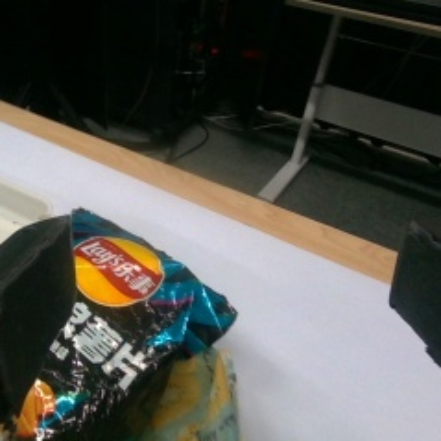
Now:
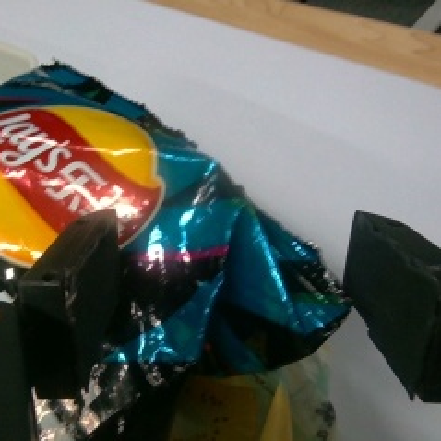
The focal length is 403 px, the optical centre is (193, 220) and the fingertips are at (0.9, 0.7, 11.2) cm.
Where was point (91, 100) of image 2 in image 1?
[113, 232]
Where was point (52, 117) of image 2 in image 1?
[110, 243]
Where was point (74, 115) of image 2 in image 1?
[125, 245]
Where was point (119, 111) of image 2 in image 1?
[133, 240]
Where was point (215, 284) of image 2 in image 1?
[187, 314]
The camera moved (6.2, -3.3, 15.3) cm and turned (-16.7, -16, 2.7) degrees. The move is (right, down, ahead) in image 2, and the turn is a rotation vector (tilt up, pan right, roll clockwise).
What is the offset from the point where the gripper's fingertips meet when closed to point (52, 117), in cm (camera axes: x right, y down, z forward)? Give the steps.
Same point in image 1: (110, 243)
Lens distortion: small
Without the rotation = (110, 243) rotated by (16.7, 16, -2.7) degrees = (222, 125)
Disparity in x = 222 - 52 = 170 px
Pixels from centre = 222 - 193 = 29 px
Depth = (focal length * move right - pixels from centre * move ahead) / disparity = (403 * 6.2 - 29 * 15.3) / 170 = (2498.6 - 443.7) / 170 = 2054.9 / 170 = 12.1 cm
Right of the camera = (x - centre x) * depth / focal length = (52 - 193) * 12.1 / 403 = -4.2 cm
Down from the camera = (y - centre y) * depth / focal length = (117 - 220) * 12.1 / 403 = -3.1 cm
Offset = (right, down, depth) - fingertips = (-4.2, -3.1, 12.1) - (0.9, 0.7, 11.2) = (-5.1, -3.8, 0.9) cm
Between the fingers? no
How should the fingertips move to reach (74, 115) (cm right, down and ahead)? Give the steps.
Same point in image 1: (125, 245)
Lens distortion: small
Without the rotation = (125, 245) rotated by (16.7, 16, -2.7) degrees = (237, 126)
Disparity in x = 237 - 74 = 163 px
Pixels from centre = 237 - 193 = 44 px
Depth = (focal length * move right - pixels from centre * move ahead) / disparity = (403 * 6.2 - 44 * 15.3) / 163 = (2498.6 - 673.2) / 163 = 1825.4 / 163 = 11.2 cm
Right of the camera = (x - centre x) * depth / focal length = (74 - 193) * 11.2 / 403 = -3.3 cm
Down from the camera = (y - centre y) * depth / focal length = (115 - 220) * 11.2 / 403 = -2.9 cm
Offset = (right, down, depth) - fingertips = (-3.3, -2.9, 11.2) - (0.9, 0.7, 11.2) = (-4.2, -3.6, 0.0) cm
Between the fingers? no
